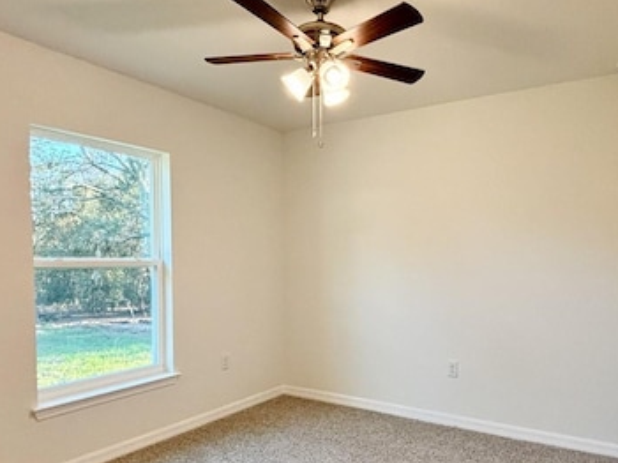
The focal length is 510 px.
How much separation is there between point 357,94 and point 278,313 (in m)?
2.04

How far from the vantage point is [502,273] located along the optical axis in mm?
3507

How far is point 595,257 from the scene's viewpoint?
10.3ft

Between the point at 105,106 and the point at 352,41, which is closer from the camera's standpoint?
the point at 352,41

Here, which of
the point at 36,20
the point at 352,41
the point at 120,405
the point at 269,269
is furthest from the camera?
the point at 269,269

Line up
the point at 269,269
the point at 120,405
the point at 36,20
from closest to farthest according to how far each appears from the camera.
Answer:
the point at 36,20, the point at 120,405, the point at 269,269

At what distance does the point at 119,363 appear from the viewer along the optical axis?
3471mm

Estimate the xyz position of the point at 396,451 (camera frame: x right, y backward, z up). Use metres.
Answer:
(0.58, -3.17, -1.46)

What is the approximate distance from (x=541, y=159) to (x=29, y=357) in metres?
3.38

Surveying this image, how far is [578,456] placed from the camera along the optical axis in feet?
9.81

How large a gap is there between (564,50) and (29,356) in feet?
11.2

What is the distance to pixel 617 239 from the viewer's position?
121 inches

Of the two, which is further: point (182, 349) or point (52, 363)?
point (182, 349)

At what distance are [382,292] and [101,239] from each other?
6.88ft

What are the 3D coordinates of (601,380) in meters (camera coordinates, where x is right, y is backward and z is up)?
(1.91, -3.08, -0.98)

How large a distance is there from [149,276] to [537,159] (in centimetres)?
282

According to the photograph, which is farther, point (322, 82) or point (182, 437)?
point (182, 437)

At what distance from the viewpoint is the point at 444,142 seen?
383 cm

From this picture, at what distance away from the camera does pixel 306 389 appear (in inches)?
177

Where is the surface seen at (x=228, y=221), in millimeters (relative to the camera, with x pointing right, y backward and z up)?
(-626, -4177, 52)

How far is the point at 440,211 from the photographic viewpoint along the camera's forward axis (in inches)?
150

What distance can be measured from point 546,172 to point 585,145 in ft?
0.91

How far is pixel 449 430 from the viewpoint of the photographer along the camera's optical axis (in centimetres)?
354
